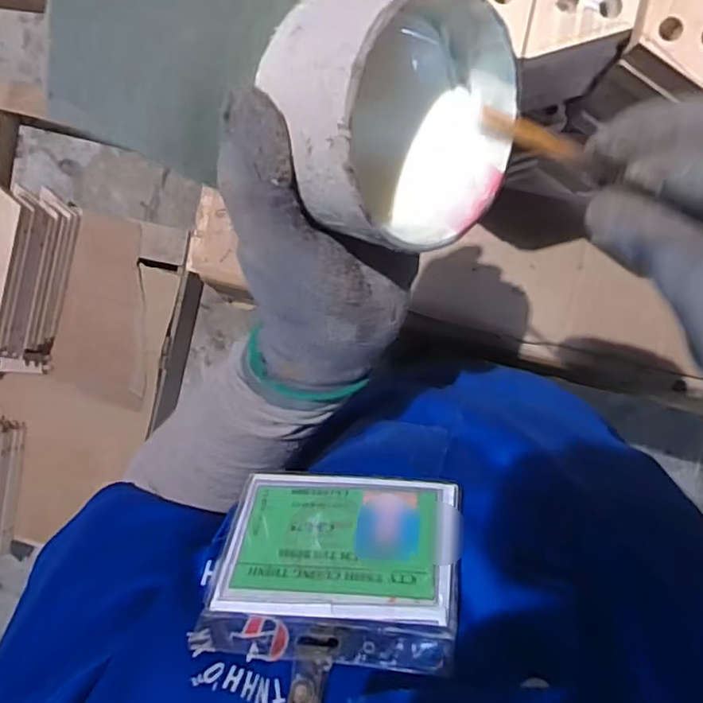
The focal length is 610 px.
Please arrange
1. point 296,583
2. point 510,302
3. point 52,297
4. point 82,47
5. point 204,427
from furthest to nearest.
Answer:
1. point 52,297
2. point 510,302
3. point 204,427
4. point 296,583
5. point 82,47

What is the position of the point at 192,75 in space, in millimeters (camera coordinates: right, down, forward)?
(-49, -85, 186)

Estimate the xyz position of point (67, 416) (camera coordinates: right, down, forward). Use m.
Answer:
(-0.630, 0.144, 1.344)

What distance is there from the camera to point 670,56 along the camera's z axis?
0.259 m

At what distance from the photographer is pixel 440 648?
0.222 meters

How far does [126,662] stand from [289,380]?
0.123m

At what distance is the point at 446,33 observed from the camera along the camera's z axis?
0.214m

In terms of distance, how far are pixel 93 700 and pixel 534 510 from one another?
0.640 feet

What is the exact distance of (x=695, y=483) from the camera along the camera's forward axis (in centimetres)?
128.8

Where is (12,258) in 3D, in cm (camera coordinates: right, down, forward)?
(-62.1, -17.1, 111.0)

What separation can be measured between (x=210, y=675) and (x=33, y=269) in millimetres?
1142

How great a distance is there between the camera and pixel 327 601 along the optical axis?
0.780ft

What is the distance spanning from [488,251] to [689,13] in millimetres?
284

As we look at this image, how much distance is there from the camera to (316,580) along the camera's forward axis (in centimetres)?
24.5

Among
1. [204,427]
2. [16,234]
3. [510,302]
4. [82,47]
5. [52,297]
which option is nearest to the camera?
[82,47]

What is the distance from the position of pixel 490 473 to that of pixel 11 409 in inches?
52.11

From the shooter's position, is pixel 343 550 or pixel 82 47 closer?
pixel 82 47

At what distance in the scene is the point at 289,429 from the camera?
296mm

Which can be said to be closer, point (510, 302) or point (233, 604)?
point (233, 604)

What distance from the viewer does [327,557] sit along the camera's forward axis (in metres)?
0.252

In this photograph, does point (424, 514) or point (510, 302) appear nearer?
point (424, 514)

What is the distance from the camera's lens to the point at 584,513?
0.286 metres

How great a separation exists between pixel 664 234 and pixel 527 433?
0.203 meters
